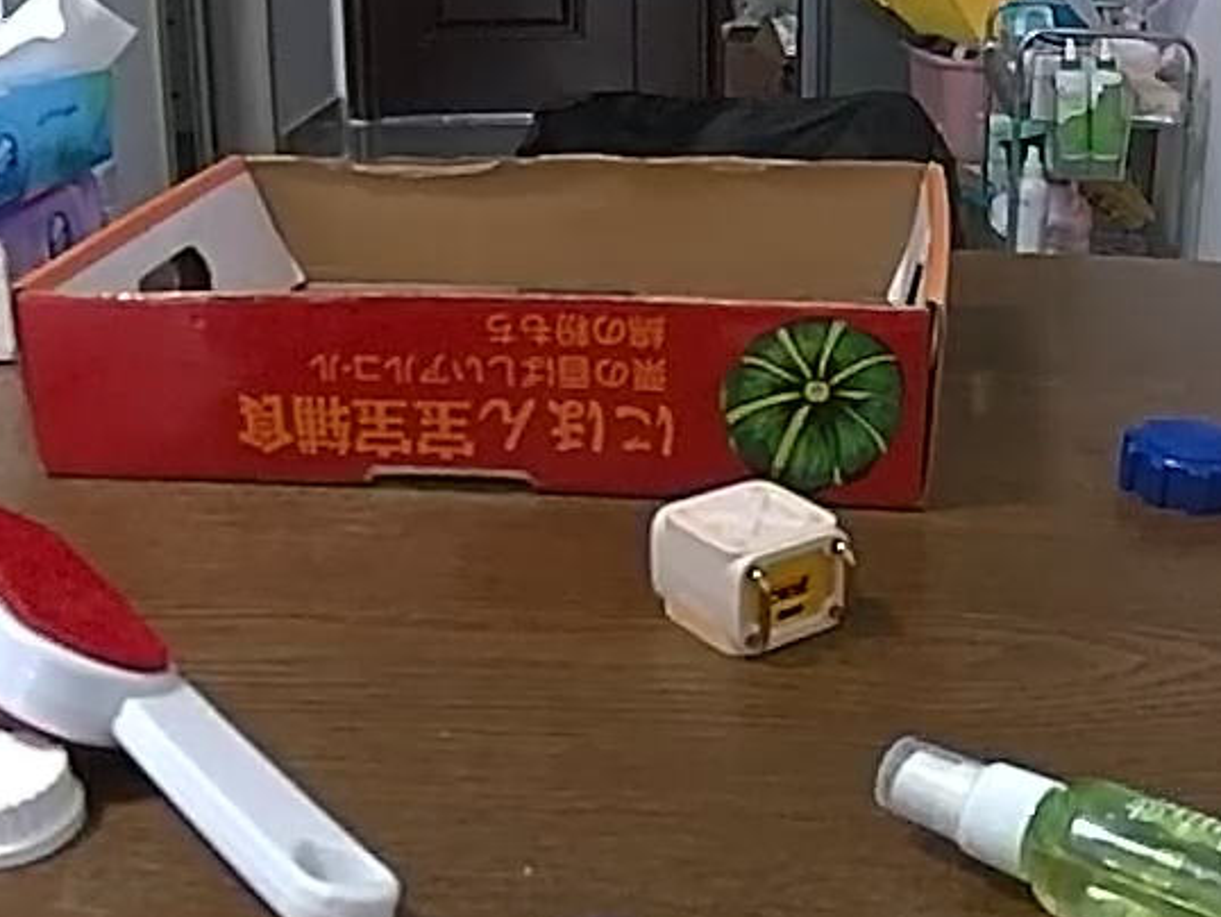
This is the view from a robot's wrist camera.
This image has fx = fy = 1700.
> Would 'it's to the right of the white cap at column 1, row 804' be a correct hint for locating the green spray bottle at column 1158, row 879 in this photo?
yes
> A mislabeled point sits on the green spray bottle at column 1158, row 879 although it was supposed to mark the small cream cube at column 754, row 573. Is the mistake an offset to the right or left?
right
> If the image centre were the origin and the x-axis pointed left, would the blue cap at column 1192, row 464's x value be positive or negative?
negative
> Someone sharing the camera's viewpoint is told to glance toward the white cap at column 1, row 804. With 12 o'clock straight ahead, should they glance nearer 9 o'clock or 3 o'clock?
9 o'clock
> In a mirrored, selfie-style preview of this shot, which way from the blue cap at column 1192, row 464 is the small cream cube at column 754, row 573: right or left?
right
